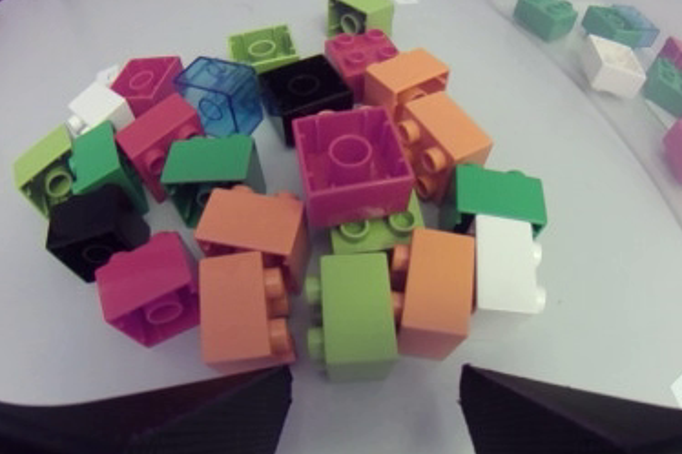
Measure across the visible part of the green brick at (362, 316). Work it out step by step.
Real size ~ 1.9 cm
Opposite edges: (321, 319), (392, 314)
Size in the image = sqrt((392 - 321)**2 + (319 - 314)**2) = 71 px
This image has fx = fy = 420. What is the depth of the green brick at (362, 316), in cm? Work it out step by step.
Distance = focal length * real size / size in the image = 420 * 1.9 / 71 = 11.2 cm
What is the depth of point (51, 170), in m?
0.13
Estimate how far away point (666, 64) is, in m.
0.14
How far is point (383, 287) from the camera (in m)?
0.11
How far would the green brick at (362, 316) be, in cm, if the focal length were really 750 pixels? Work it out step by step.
Distance = focal length * real size / size in the image = 750 * 1.9 / 71 = 20.1 cm
